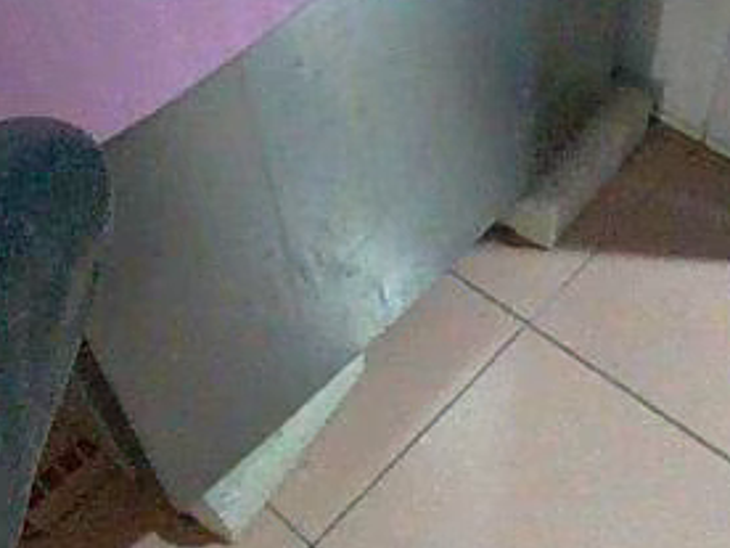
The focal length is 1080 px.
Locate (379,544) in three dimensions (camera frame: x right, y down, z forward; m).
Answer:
(0.012, 0.227, 0.934)

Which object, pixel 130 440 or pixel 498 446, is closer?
pixel 130 440

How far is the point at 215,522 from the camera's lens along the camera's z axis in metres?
0.917

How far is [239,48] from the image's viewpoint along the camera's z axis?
23.62 inches

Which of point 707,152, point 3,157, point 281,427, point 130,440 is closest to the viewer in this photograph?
point 3,157

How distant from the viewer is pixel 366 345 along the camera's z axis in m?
0.943

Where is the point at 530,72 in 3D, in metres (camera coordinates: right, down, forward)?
(0.143, -0.174, 0.917)

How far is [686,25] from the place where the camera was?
1063mm

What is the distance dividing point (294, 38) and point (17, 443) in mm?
585

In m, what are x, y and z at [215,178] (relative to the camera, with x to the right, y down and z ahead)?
(-0.093, -0.060, 0.666)

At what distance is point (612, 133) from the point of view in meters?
1.101

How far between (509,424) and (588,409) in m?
0.074

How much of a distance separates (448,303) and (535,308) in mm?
85

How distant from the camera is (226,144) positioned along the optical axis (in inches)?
25.82

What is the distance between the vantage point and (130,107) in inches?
22.00

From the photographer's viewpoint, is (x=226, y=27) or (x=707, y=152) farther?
(x=707, y=152)

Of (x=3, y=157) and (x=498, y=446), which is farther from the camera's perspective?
(x=498, y=446)

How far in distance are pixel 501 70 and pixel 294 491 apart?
40.7cm

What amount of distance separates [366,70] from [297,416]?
0.342 metres

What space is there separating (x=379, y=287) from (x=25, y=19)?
479 mm

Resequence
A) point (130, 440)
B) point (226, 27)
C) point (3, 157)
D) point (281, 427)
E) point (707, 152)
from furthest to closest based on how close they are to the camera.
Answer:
point (707, 152), point (281, 427), point (130, 440), point (226, 27), point (3, 157)

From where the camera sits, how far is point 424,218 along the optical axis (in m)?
0.905

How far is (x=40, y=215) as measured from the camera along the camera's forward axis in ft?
0.278
